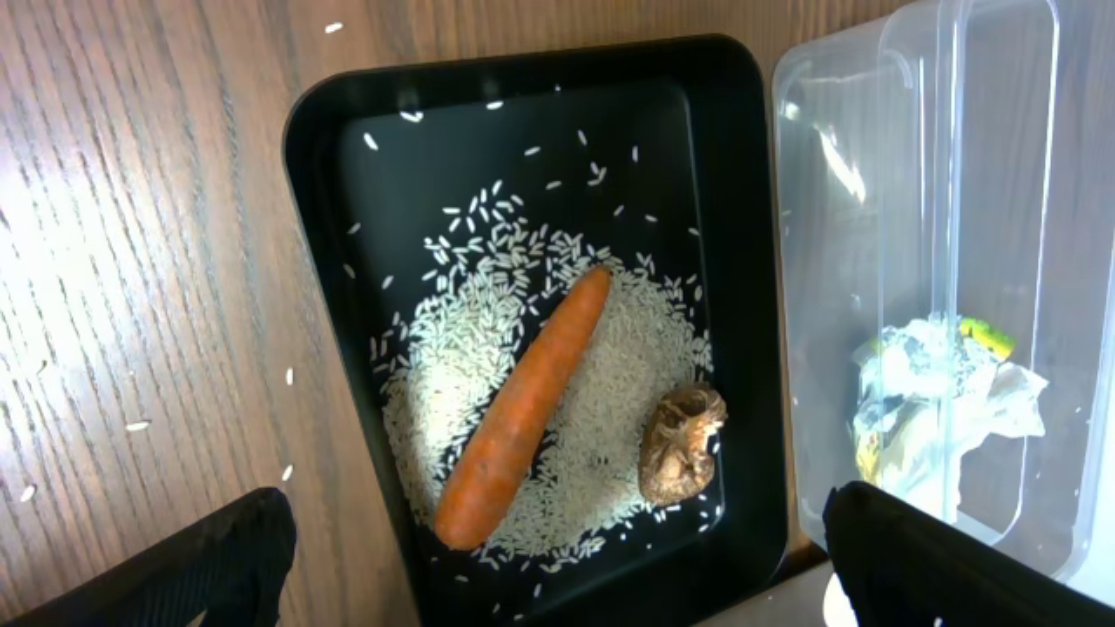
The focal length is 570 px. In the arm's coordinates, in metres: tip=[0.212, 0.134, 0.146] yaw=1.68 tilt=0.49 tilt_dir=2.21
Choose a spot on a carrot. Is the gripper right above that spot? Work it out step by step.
Carrot: at (521, 404)
Spot straight below the gripper: (401, 323)
Gap right in the picture ≈ 0.044 m
Gap up in the picture ≈ -0.034 m
Picture right, in the arm's axes = (cos(yaw), sin(yaw)) = (cos(1.68), sin(1.68)) = (-0.109, 0.994)
Picture up, in the arm's axes = (-sin(yaw), cos(yaw)) = (-0.994, -0.109)
Move = gap right × picture right + gap up × picture up = 0.044 × (-0.109, 0.994) + (-0.034) × (-0.994, -0.109) = (0.029, 0.047) m
New position = tip + move = (0.212, 0.134) + (0.029, 0.047) = (0.241, 0.181) m
Length of the move = √(0.029² + 0.047²) = 0.055 m
Lined up (within 0.02 m)? 0.055 ≥ 0.02, so no
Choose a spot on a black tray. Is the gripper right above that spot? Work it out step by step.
Black tray: at (331, 227)
Spot straight below the gripper: (401, 323)
Gap right in the picture ≈ -0.024 m
Gap up in the picture ≈ 0.039 m
Picture right, in the arm's axes = (cos(yaw), sin(yaw)) = (cos(1.68), sin(1.68)) = (-0.109, 0.994)
Picture up, in the arm's axes = (-sin(yaw), cos(yaw)) = (-0.994, -0.109)
Move = gap right × picture right + gap up × picture up = -0.024 × (-0.109, 0.994) + 0.039 × (-0.994, -0.109) = (-0.036, -0.028) m
New position = tip + move = (0.212, 0.134) + (-0.036, -0.028) = (0.176, 0.106) m
Length of the move = √((-0.036)² + (-0.028)²) = 0.046 m
Lined up (within 0.02 m)? 0.046 ≥ 0.02, so no
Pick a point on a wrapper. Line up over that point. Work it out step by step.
Wrapper: at (943, 392)
Spot straight below the gripper: (401, 323)
Gap right in the picture ≈ 0.288 m
Gap up in the picture ≈ -0.055 m
Picture right, in the arm's axes = (cos(yaw), sin(yaw)) = (cos(1.68), sin(1.68)) = (-0.109, 0.994)
Picture up, in the arm's axes = (-sin(yaw), cos(yaw)) = (-0.994, -0.109)
Move = gap right × picture right + gap up × picture up = 0.288 × (-0.109, 0.994) + (-0.055) × (-0.994, -0.109) = (0.023, 0.292) m
New position = tip + move = (0.212, 0.134) + (0.023, 0.292) = (0.235, 0.426) m
Length of the move = √(0.023² + 0.292²) = 0.293 m
Lined up before the move (within 0.02 m)? 0.293 ≥ 0.02, so no
